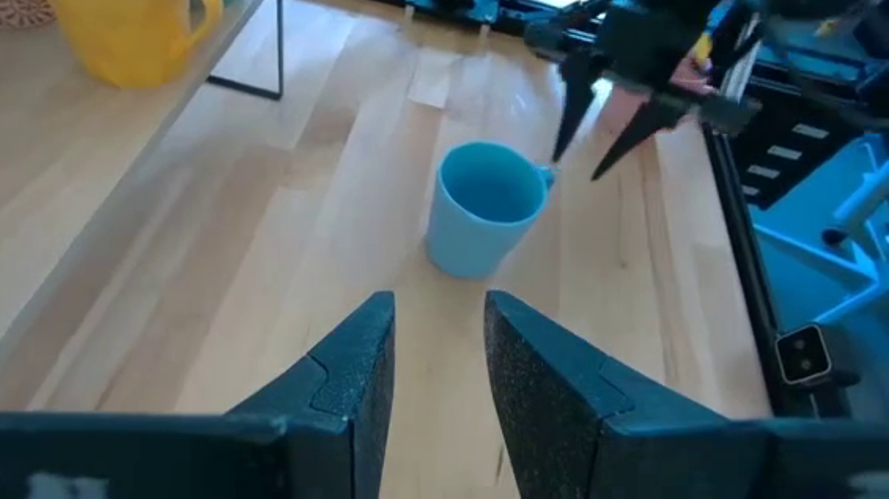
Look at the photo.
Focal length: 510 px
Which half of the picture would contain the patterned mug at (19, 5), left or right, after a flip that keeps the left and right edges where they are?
left
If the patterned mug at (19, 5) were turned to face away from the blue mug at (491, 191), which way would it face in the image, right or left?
left
